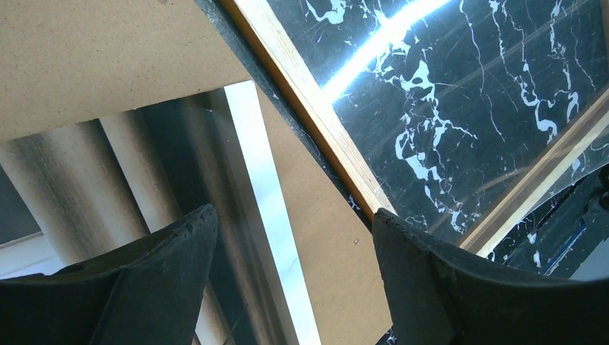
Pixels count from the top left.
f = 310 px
Q: How far ahead of the fingertips, along the gripper's axis, is the plain brown backing board seen at (102,57)?
A: 55 millimeters
Q: Should the end effector go left or right so it's aligned with the plain brown backing board seen at (102,57)?
A: left
